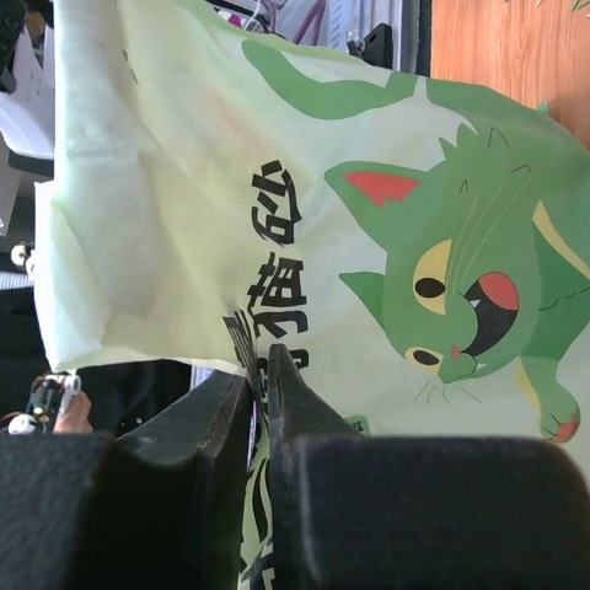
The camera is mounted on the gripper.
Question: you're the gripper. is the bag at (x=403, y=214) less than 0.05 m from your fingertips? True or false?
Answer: False.

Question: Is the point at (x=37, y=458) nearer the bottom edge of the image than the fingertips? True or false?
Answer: True.

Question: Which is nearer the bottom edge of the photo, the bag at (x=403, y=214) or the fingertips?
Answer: The fingertips.

